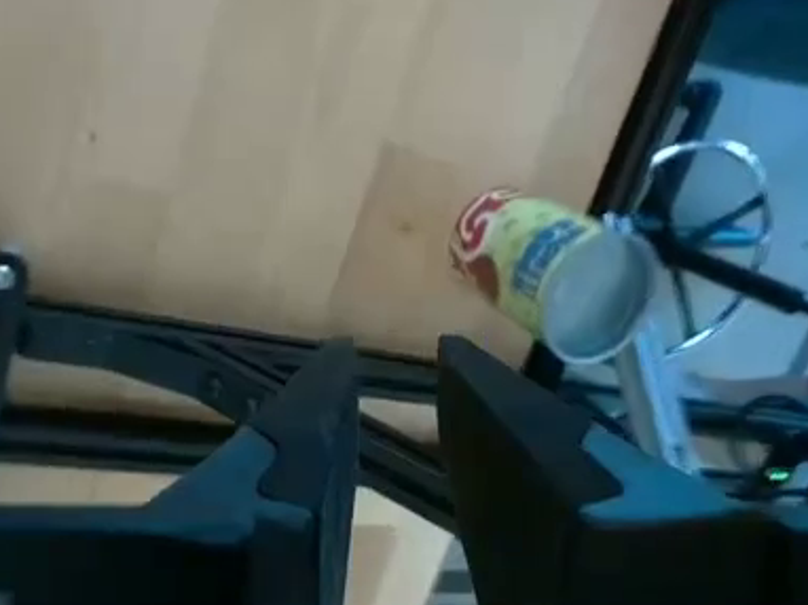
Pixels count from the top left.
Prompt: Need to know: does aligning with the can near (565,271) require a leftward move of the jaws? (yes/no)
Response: no

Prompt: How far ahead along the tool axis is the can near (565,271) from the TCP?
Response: about 18 cm

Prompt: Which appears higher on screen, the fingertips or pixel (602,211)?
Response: pixel (602,211)

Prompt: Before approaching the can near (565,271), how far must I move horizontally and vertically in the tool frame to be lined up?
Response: right by 9 cm, down by 6 cm

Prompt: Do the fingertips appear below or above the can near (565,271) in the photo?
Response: below

